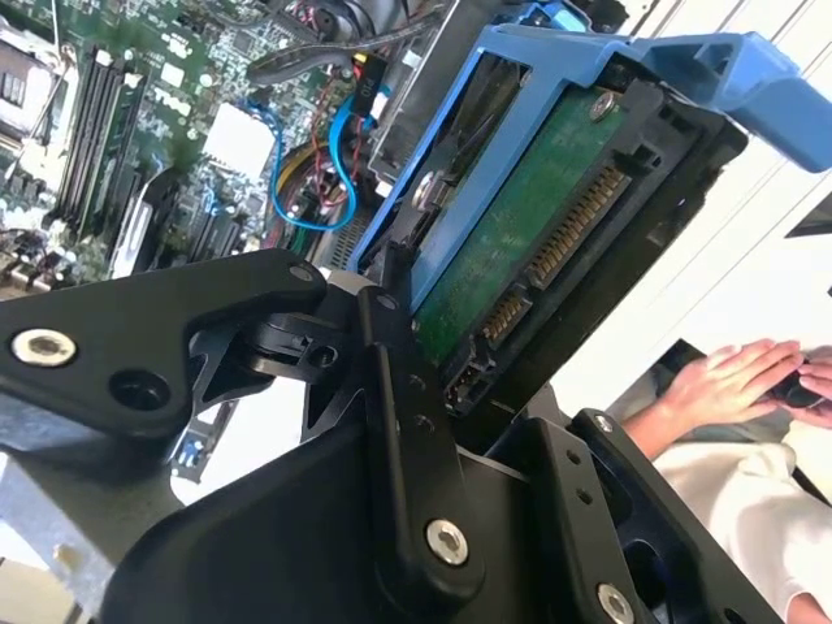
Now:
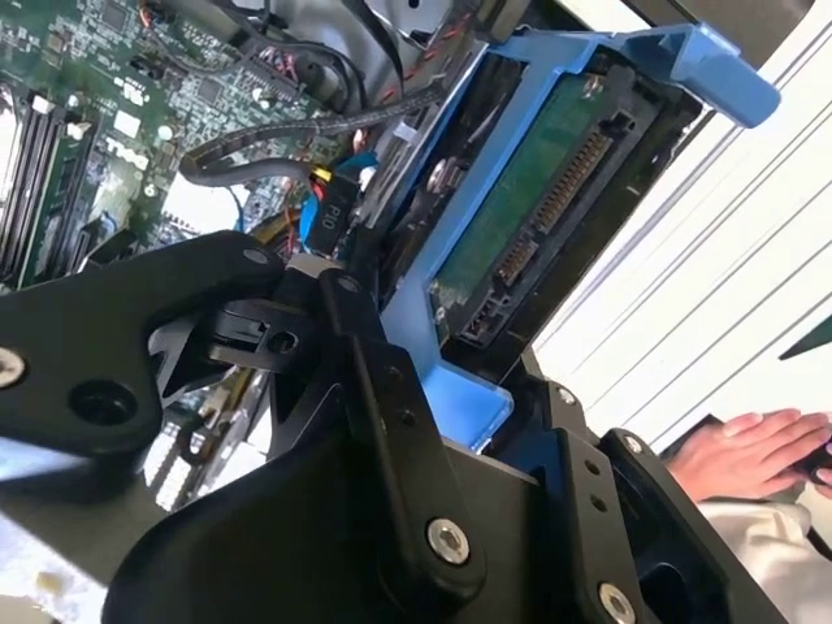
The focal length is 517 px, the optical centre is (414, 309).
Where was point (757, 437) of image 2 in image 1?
[737, 367]
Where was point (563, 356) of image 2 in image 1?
hidden
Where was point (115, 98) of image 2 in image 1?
[162, 52]
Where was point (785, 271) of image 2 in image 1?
[744, 191]
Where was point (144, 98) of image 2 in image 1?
[188, 51]
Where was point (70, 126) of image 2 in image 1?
[127, 76]
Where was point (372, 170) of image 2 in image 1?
[385, 99]
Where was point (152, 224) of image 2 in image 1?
[193, 165]
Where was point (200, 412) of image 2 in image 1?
hidden
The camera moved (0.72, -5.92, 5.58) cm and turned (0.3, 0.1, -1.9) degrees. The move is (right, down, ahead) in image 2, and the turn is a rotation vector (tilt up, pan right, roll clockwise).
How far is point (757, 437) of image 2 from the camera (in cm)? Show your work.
In image 1: (737, 367)
Lens distortion: small
Without the rotation = (737, 367) rotated by (-0.3, -0.1, 1.9) degrees = (734, 380)
Disparity in y = 380 - 437 = -57 px
Pixels from centre = 380 - 309 = 71 px
Depth = (focal length · move down - pixels from centre · move ahead) / disparity = (517 · (-5.92) - 71 · 5.58) / (-57) = (-3060.64 - 396.18) / (-57) = -3456.82 / (-57) = 60.6 cm
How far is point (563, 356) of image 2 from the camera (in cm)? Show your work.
In image 1: hidden, so can't triangulate
Estimated depth ≈ 42.2 cm
